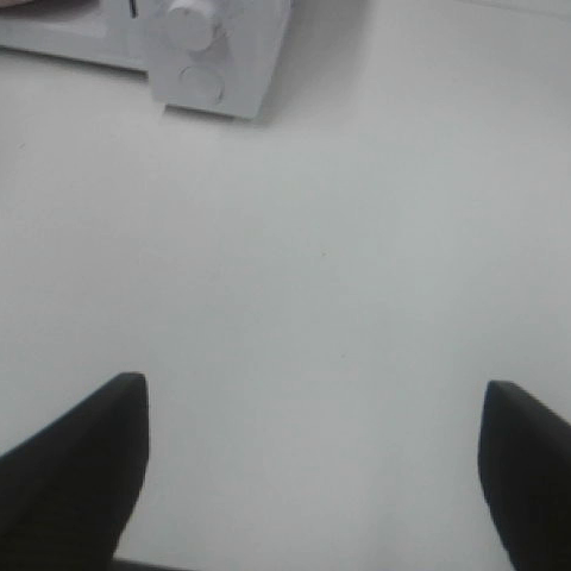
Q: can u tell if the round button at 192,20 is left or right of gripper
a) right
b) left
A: b
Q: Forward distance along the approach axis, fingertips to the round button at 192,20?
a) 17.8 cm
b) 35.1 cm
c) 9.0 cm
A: b
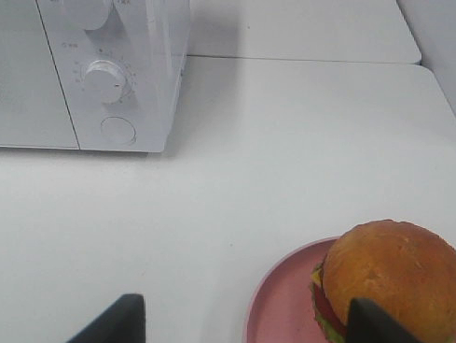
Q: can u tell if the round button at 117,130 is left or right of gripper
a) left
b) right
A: a
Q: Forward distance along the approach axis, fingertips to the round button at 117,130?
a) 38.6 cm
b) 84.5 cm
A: a
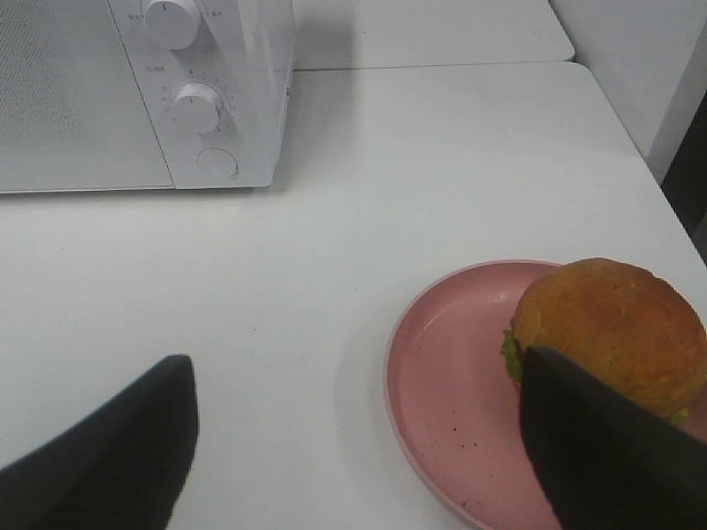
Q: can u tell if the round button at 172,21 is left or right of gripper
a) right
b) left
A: b
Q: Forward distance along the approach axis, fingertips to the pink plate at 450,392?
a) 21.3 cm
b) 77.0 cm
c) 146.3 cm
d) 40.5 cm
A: a
